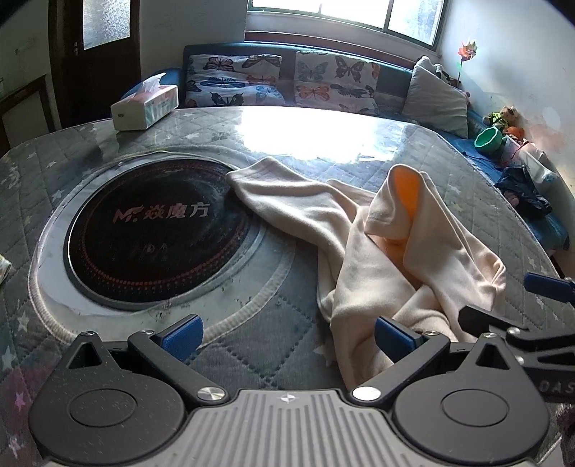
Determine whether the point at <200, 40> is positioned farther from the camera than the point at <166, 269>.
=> yes
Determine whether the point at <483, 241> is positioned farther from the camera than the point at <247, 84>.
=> no
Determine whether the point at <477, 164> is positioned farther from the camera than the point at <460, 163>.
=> yes
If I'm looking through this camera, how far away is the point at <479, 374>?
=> Looks like 57 millimetres.
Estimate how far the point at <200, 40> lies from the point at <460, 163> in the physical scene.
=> It comes to 1903 millimetres.
